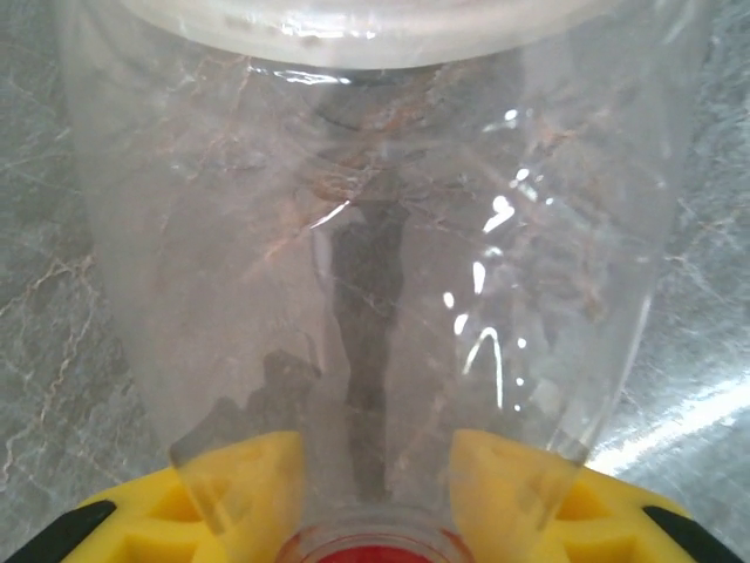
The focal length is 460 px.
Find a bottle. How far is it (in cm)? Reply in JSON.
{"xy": [381, 219], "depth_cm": 9.5}
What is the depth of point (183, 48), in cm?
9.3
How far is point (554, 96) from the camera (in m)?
0.090
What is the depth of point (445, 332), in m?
0.097
